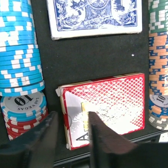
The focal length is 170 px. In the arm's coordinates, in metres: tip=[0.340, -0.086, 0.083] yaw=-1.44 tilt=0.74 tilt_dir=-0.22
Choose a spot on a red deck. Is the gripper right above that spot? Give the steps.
Red deck: at (109, 103)
Where the gripper would land: (71, 112)
Error right in the picture ≈ 0.040 m
Error up in the picture ≈ 0.005 m
Picture right, in the arm's axes = (cos(yaw), sin(yaw)) = (cos(-1.44), sin(-1.44)) = (0.130, -0.991)
Picture up, in the arm's axes = (-sin(yaw), cos(yaw)) = (0.991, 0.130)
Move = error right × picture right + error up × picture up = 0.040 × (0.130, -0.991) + 0.005 × (0.991, 0.130) = (0.010, -0.039) m
Goal = tip + move = (0.340, -0.086) + (0.010, -0.039) = (0.350, -0.125) m
Distance to move = √(0.010² + (-0.039)²) = 0.040 m
Lined up (within 0.02 m)? 0.040 ≥ 0.02, so no
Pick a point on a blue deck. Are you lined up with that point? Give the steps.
Blue deck: at (94, 17)
Where the gripper would land: (71, 112)
Error right in the picture ≈ 0.020 m
Error up in the picture ≈ 0.086 m
Picture right, in the arm's axes = (cos(yaw), sin(yaw)) = (cos(-1.44), sin(-1.44)) = (0.130, -0.991)
Picture up, in the arm's axes = (-sin(yaw), cos(yaw)) = (0.991, 0.130)
Move = error right × picture right + error up × picture up = 0.020 × (0.130, -0.991) + 0.086 × (0.991, 0.130) = (0.088, -0.009) m
Goal = tip + move = (0.340, -0.086) + (0.088, -0.009) = (0.428, -0.095) m
Distance to move = √(0.088² + (-0.009)²) = 0.088 m
Lined up (within 0.02 m)? 0.088 ≥ 0.02, so no
